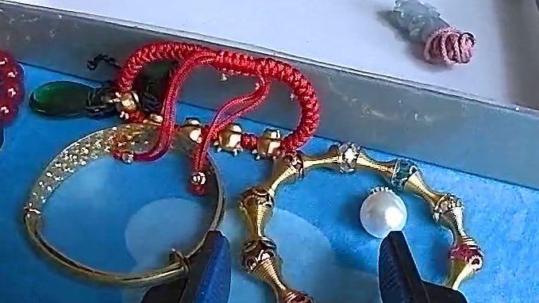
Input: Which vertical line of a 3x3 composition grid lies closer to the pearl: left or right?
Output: right
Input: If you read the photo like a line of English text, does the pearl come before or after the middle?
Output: after
